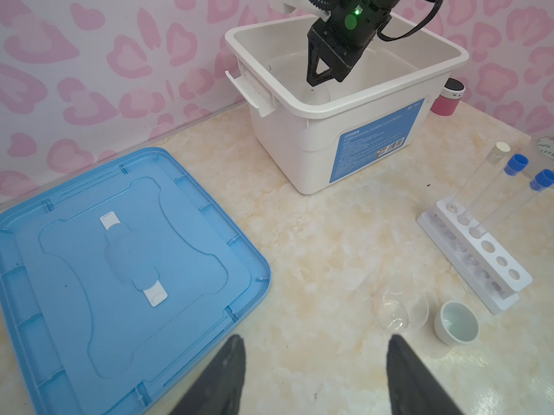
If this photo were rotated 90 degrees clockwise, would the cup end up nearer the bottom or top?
bottom
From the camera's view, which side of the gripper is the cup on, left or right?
right
